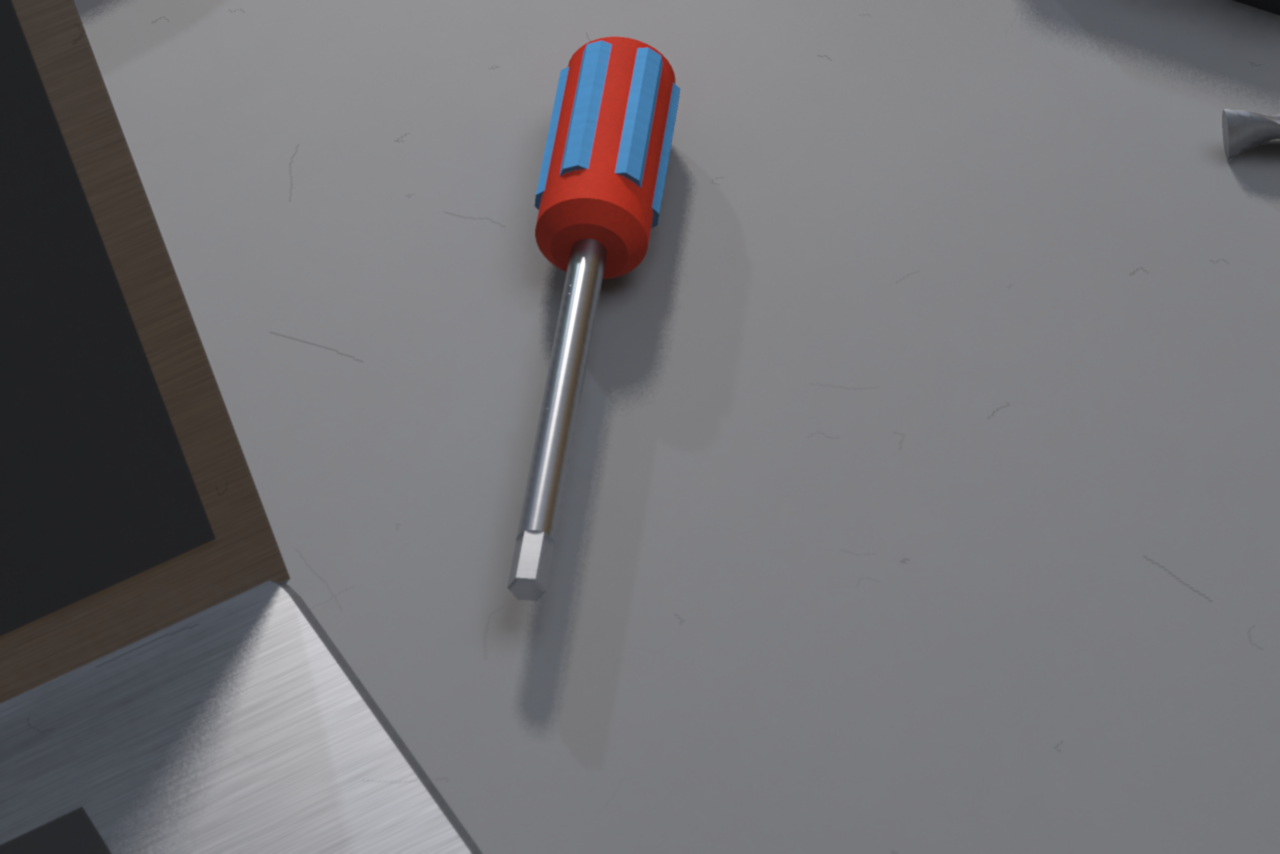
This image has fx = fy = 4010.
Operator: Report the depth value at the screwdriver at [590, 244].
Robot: 0.670 m
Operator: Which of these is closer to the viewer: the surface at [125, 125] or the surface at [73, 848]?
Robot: The surface at [73, 848]
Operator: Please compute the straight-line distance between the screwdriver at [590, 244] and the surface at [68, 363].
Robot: 0.103 m
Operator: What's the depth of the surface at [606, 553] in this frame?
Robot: 0.642 m
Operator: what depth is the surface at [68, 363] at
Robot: 0.606 m
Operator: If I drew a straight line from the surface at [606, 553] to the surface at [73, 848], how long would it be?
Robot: 0.103 m
